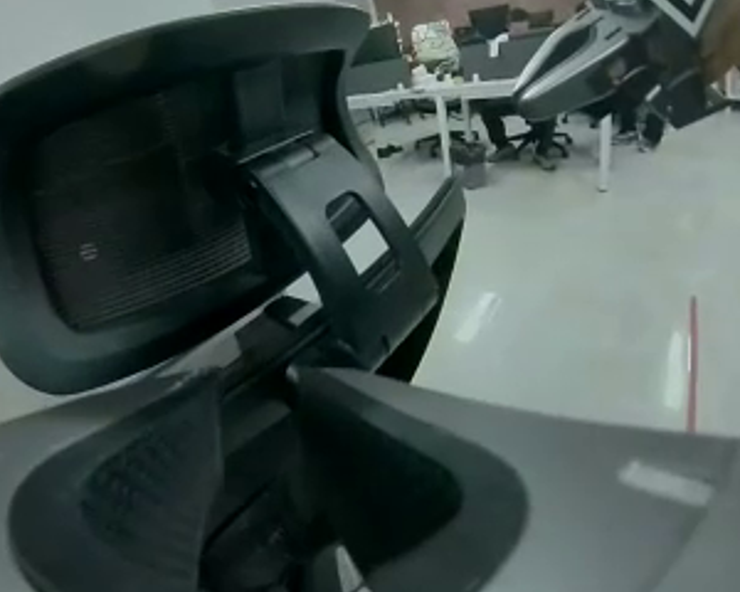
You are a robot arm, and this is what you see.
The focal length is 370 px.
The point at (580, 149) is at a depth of 124.7 in.
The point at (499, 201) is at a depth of 105.5 in.
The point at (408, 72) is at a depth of 104.4 in.
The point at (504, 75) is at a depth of 90.6 in.
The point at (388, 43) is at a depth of 103.5 in.
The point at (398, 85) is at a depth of 108.4 in.
